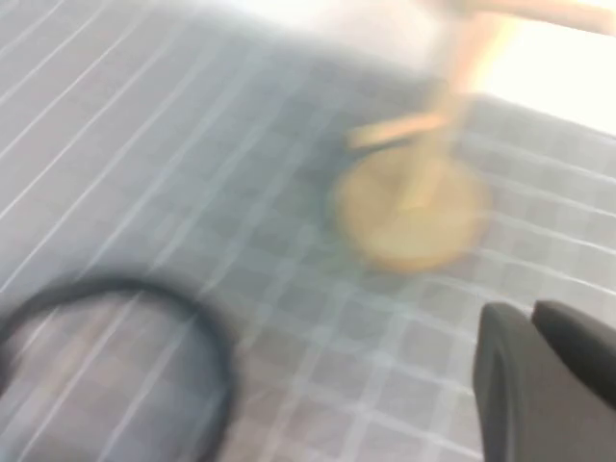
range to the spot at pixel (553,269) = 469 mm.
camera range to the spot at pixel (127,211) = 486 mm.
the spot at pixel (32,171) z distance from camera = 509 mm.
viewer distance to the spot at pixel (520,152) = 545 mm.
the spot at pixel (323,443) compared to the spot at pixel (328,331), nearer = The spot at pixel (323,443).
range to the spot at pixel (230,222) = 484 mm.
